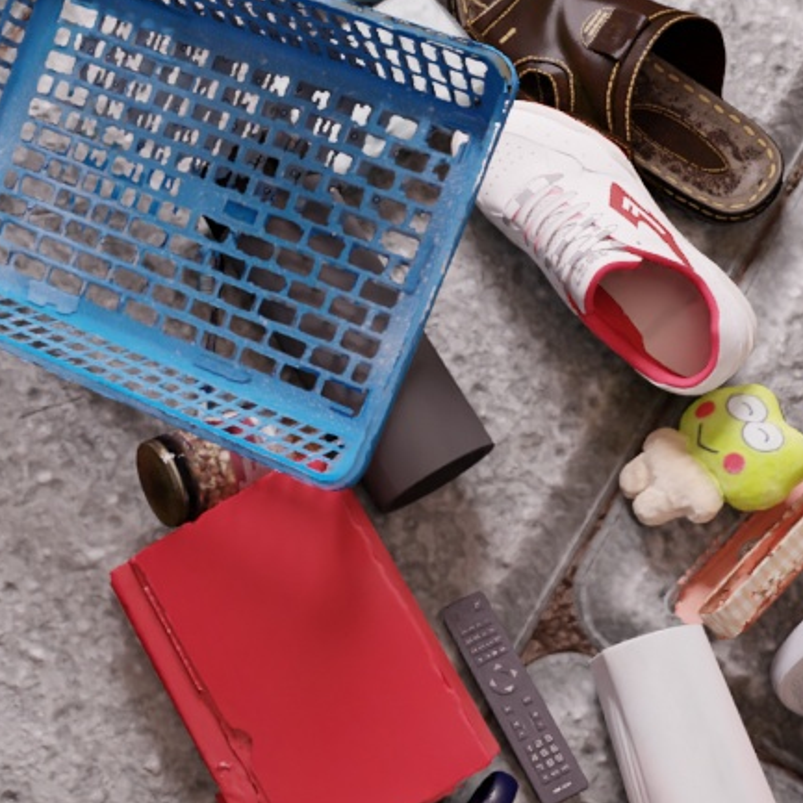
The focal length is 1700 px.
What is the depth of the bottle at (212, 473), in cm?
104.2
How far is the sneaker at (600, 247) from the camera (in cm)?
106.0
